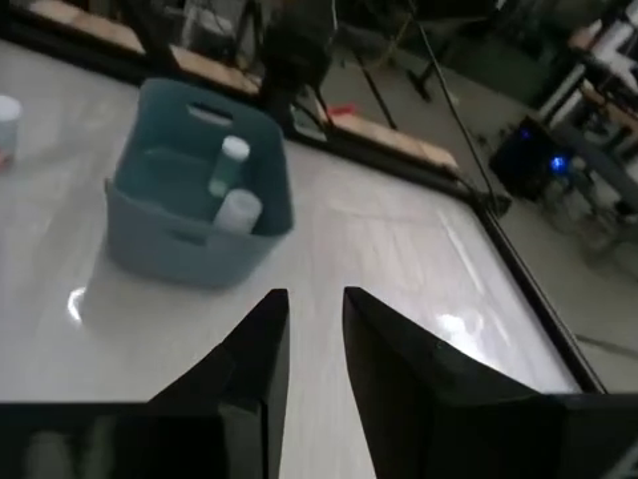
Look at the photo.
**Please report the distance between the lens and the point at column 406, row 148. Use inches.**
Approximately 30.1 inches

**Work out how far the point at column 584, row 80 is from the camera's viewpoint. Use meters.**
Approximately 4.029 meters

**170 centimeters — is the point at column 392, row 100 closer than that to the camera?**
Nope

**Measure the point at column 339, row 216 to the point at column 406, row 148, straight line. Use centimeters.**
Approximately 29.3 centimeters

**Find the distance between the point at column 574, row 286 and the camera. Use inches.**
Approximately 115.1 inches

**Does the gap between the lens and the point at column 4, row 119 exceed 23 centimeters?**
Yep

